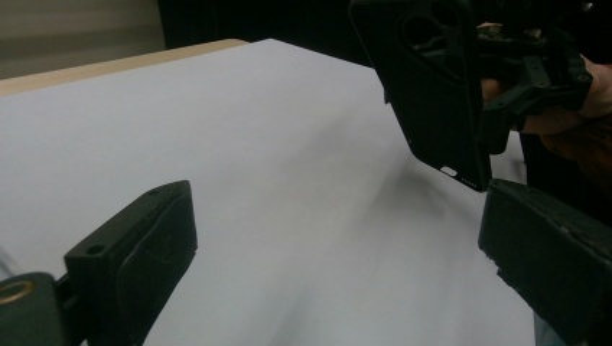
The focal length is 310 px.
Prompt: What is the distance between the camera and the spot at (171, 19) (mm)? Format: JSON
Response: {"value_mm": 1303}

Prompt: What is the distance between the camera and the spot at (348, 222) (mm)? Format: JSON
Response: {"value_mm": 243}

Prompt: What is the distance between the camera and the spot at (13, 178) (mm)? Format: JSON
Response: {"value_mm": 230}

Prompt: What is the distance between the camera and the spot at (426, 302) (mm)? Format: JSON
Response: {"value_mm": 194}

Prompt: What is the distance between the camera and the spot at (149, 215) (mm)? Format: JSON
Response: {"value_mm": 72}

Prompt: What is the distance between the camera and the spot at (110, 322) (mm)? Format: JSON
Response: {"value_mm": 62}

